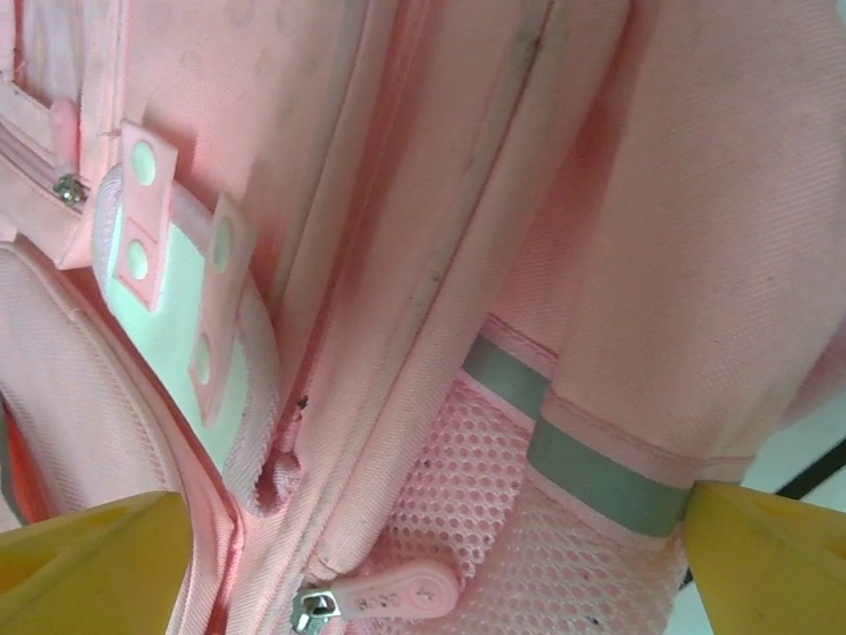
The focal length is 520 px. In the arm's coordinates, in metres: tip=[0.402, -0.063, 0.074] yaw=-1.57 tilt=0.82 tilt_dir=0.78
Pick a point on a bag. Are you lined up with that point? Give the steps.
Bag: pixel (424, 285)
Going straight down, the gripper lands at: (508, 486)
Error right in the picture ~ -0.004 m
Error up in the picture ~ 0.043 m
Picture right, in the arm's axes = (cos(yaw), sin(yaw)) = (cos(-1.57), sin(-1.57)) = (0.001, -1.000)
Picture up, in the arm's axes = (-sin(yaw), cos(yaw)) = (1.000, 0.001)
Move = error right * picture right + error up * picture up = -0.004 * (0.001, -1.000) + 0.043 * (1.000, 0.001) = (0.043, 0.004) m
New position = tip + move = (0.402, -0.063) + (0.043, 0.004) = (0.445, -0.059) m
Length of the move = sqrt(0.043**2 + 0.004**2) = 0.043 m
Lined up (within 0.02 m)? 0.043 >= 0.02, so no
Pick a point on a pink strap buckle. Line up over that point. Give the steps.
Pink strap buckle: pixel (228, 257)
Going straight down, the gripper lands at: (508, 486)
Error right in the picture ~ -0.053 m
Error up in the picture ~ 0.054 m
Picture right, in the arm's axes = (cos(yaw), sin(yaw)) = (cos(-1.57), sin(-1.57)) = (0.001, -1.000)
Picture up, in the arm's axes = (-sin(yaw), cos(yaw)) = (1.000, 0.001)
Move = error right * picture right + error up * picture up = -0.053 * (0.001, -1.000) + 0.054 * (1.000, 0.001) = (0.054, 0.053) m
New position = tip + move = (0.402, -0.063) + (0.054, 0.053) = (0.456, -0.010) m
Length of the move = sqrt(0.054**2 + 0.053**2) = 0.076 m
Lined up before the move (within 0.02 m)? 0.076 >= 0.02, so no
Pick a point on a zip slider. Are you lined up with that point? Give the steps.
Zip slider: pixel (418, 589)
Going straight down, the gripper lands at: (508, 486)
Error right in the picture ~ -0.019 m
Error up in the picture ~ -0.023 m
Picture right, in the arm's axes = (cos(yaw), sin(yaw)) = (cos(-1.57), sin(-1.57)) = (0.001, -1.000)
Picture up, in the arm's axes = (-sin(yaw), cos(yaw)) = (1.000, 0.001)
Move = error right * picture right + error up * picture up = -0.019 * (0.001, -1.000) + (-0.023) * (1.000, 0.001) = (-0.023, 0.019) m
New position = tip + move = (0.402, -0.063) + (-0.023, 0.019) = (0.379, -0.044) m
Length of the move = sqrt((-0.023)**2 + 0.019**2) = 0.030 m
Lined up (within 0.02 m)? 0.030 >= 0.02, so no
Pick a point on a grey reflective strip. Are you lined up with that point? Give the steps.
Grey reflective strip: pixel (636, 502)
Going straight down, the gripper lands at: (508, 486)
Error right in the picture ~ 0.030 m
Error up in the picture ~ 0.003 m
Picture right, in the arm's axes = (cos(yaw), sin(yaw)) = (cos(-1.57), sin(-1.57)) = (0.001, -1.000)
Picture up, in the arm's axes = (-sin(yaw), cos(yaw)) = (1.000, 0.001)
Move = error right * picture right + error up * picture up = 0.030 * (0.001, -1.000) + 0.003 * (1.000, 0.001) = (0.003, -0.030) m
New position = tip + move = (0.402, -0.063) + (0.003, -0.030) = (0.405, -0.093) m
Length of the move = sqrt(0.003**2 + (-0.030)**2) = 0.030 m
Lined up (within 0.02 m)? 0.030 >= 0.02, so no
